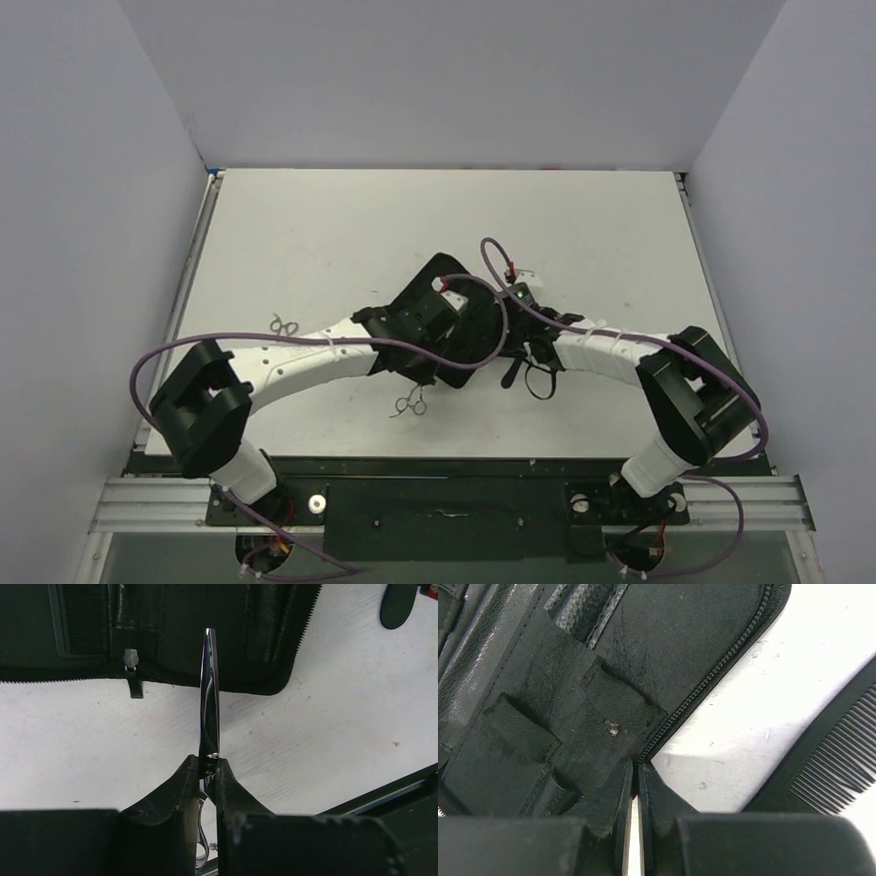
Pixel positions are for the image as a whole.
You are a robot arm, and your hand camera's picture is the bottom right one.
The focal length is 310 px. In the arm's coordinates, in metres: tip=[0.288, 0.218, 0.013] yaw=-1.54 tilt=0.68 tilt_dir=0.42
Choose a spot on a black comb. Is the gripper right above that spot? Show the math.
Black comb: at (851, 748)
Spot straight below the gripper: (635, 764)
Error right in the picture ≈ 0.093 m
Error up in the picture ≈ 0.015 m
Picture right, in the arm's axes = (cos(yaw), sin(yaw)) = (cos(-1.54), sin(-1.54)) = (0.031, -1.000)
Picture up, in the arm's axes = (-sin(yaw), cos(yaw)) = (1.000, 0.031)
Move = error right × picture right + error up × picture up = 0.093 × (0.031, -1.000) + 0.015 × (1.000, 0.031) = (0.018, -0.093) m
Goal = tip + move = (0.288, 0.218) + (0.018, -0.093) = (0.306, 0.125) m
Distance to move = √(0.018² + (-0.093)²) = 0.095 m
Lined up (within 0.02 m)? 0.095 ≥ 0.02, so no
